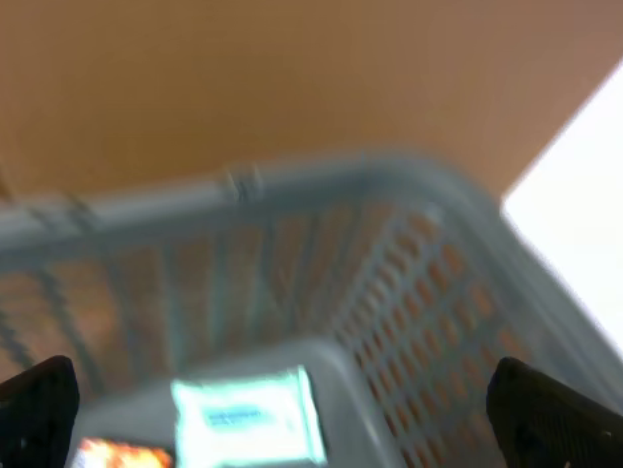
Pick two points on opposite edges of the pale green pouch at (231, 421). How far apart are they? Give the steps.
Real size ~ 12.6 cm
Endpoints: (177, 425), (316, 415)
Size in pixels = sqrt((316 - 177)**2 + (425 - 415)**2) = 139 px
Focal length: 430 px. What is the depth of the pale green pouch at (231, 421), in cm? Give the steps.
Distance = focal length * real size / size in pixels = 430 * 12.6 / 139 = 39.0 cm
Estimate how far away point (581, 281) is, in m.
0.533
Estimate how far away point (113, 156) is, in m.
0.267
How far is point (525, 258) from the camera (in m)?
0.258
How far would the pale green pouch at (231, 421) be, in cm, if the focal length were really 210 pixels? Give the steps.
Distance = focal length * real size / size in pixels = 210 * 12.6 / 139 = 19.0 cm
